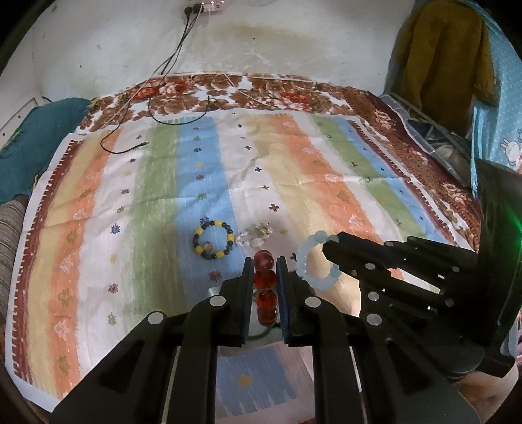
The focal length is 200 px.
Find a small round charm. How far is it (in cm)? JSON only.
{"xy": [205, 250], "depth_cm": 33.0}
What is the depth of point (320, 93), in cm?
83.7
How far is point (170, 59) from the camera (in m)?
0.621
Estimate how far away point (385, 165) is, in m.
0.628
